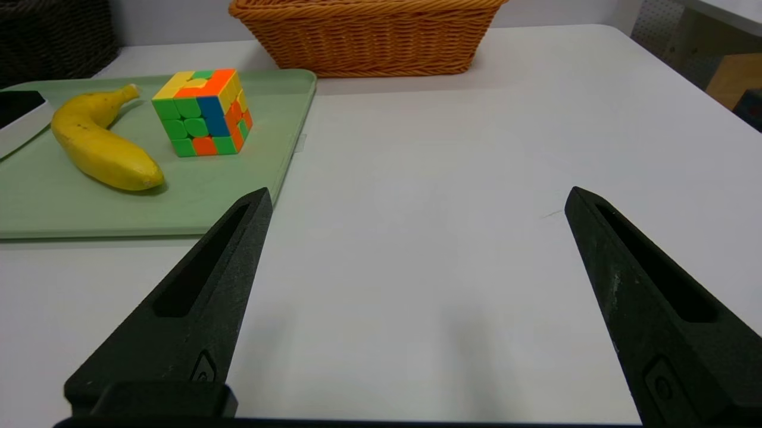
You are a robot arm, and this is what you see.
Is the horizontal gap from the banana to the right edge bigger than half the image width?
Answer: Yes
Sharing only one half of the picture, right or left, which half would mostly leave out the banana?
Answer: Right
